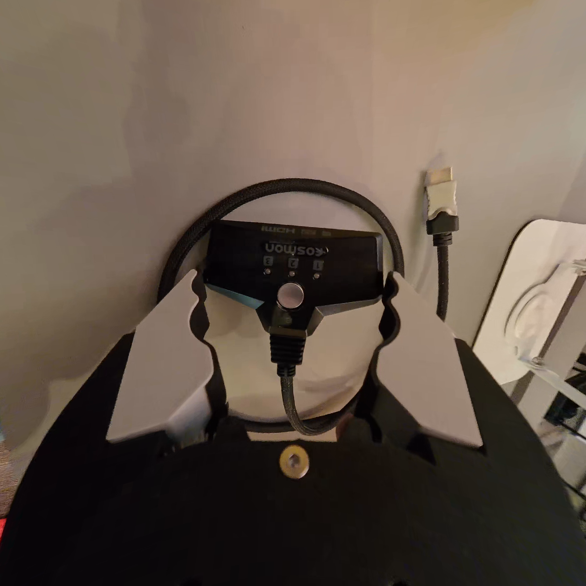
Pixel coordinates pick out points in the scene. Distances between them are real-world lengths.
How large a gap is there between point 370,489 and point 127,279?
0.477ft

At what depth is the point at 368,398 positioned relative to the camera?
0.254ft

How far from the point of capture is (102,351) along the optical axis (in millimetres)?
143

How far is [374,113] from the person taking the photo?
0.510 feet

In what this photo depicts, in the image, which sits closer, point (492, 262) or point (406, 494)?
point (406, 494)

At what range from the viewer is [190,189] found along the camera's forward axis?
0.132 m

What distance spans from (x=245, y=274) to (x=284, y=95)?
99mm

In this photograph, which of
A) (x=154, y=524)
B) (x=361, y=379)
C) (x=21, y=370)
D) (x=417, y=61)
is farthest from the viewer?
(x=361, y=379)

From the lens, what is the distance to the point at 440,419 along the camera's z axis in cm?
6.2

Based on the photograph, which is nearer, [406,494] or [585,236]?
[406,494]

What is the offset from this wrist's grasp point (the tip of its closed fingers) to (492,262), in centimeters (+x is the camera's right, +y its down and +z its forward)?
(20.6, -1.7, 10.3)

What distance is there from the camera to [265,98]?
0.428ft

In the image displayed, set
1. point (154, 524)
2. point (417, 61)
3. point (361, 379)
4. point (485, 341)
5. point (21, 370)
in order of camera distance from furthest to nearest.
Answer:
point (485, 341), point (361, 379), point (417, 61), point (21, 370), point (154, 524)

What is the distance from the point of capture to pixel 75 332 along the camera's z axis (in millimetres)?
134

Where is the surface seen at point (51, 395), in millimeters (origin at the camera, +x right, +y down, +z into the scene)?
(-138, 59, 140)

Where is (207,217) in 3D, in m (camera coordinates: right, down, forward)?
(-0.047, -0.042, 0.136)

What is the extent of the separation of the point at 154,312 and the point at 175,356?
28 mm

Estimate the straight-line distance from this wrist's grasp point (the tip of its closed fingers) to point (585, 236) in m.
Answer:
0.392

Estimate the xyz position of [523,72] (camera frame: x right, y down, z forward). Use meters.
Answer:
(0.176, -0.168, 0.187)

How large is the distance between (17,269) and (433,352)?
0.182m

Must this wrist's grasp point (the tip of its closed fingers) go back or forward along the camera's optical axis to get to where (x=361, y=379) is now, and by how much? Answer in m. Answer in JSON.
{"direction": "forward", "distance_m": 0.089}

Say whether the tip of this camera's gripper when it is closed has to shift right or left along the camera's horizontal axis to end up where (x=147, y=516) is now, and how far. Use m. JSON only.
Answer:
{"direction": "left", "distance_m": 0.025}

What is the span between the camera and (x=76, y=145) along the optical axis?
109 millimetres

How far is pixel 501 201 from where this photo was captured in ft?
0.750

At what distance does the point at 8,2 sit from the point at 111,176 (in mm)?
60

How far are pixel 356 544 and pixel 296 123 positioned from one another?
0.171 metres

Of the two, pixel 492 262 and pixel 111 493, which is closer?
pixel 111 493
